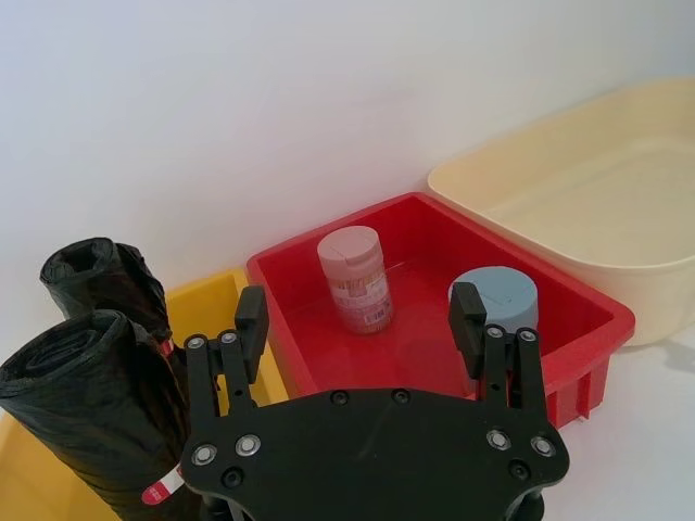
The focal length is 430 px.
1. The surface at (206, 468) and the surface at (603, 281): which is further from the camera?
The surface at (603, 281)
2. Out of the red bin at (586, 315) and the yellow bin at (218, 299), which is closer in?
The red bin
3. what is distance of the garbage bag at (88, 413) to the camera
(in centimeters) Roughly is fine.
Approx. 15 centimeters
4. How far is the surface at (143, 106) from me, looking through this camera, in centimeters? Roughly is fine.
Approx. 31 centimeters
